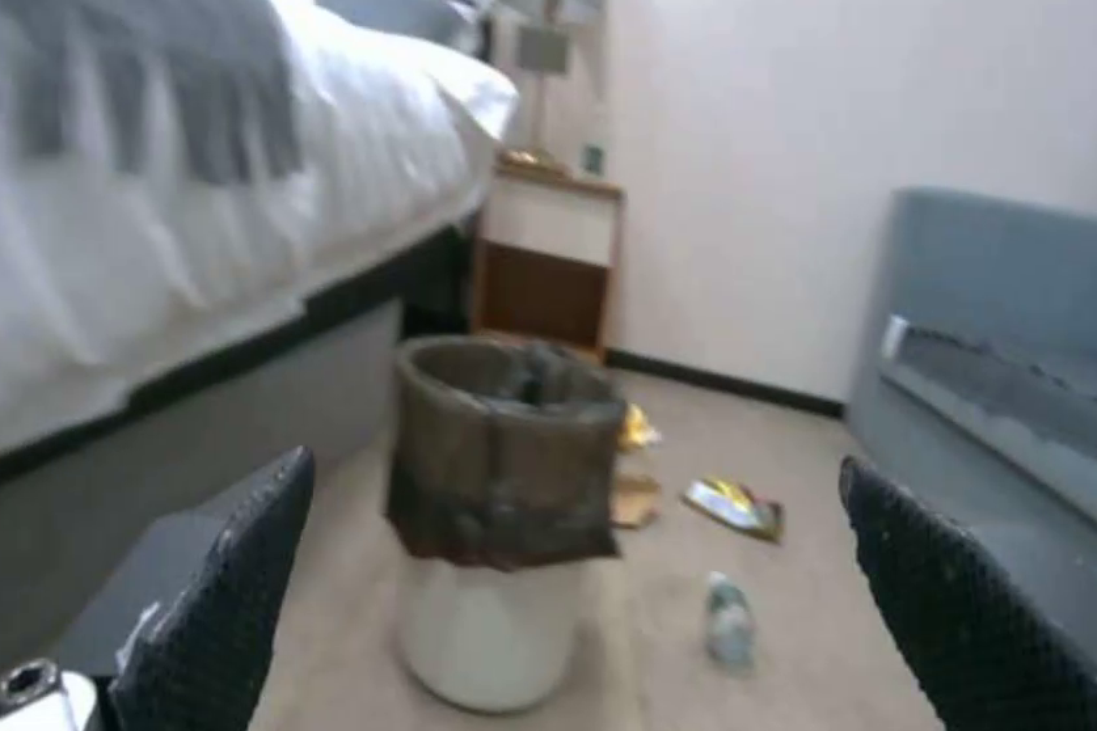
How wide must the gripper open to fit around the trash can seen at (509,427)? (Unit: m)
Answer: 0.219 metres.
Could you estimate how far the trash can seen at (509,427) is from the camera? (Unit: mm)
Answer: 551 millimetres.
